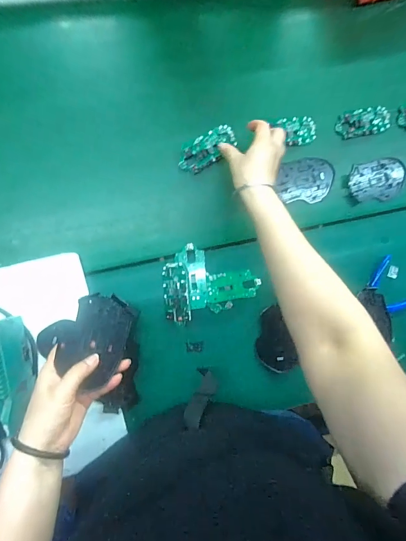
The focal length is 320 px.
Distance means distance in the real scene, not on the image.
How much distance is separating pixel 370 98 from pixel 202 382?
0.57 m

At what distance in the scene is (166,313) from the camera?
0.51m

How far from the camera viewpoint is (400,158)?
57.2cm

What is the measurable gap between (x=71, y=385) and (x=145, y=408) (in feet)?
0.64

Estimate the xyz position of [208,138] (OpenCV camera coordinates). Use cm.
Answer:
(0.9, -21.0, 50.6)

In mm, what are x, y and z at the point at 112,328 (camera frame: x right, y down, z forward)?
(-112, 71, 395)

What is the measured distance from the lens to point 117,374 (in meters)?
0.40

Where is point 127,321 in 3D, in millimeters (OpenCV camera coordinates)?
(-95, 64, 403)

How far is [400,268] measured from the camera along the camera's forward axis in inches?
22.82

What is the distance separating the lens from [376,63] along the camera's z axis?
55.7cm

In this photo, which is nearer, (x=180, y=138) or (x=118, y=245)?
(x=118, y=245)

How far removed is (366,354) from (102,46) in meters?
0.58

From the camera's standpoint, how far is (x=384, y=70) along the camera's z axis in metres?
0.56

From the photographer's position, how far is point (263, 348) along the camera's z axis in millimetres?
544

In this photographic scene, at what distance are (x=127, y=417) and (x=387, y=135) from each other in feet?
2.14

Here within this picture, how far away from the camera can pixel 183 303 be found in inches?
19.07

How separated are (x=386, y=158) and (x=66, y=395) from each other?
0.62 meters

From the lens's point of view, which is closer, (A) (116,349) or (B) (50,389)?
(B) (50,389)

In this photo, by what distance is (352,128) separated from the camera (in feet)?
1.80

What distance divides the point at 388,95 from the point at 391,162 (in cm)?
11.6

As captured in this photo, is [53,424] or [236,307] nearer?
[53,424]
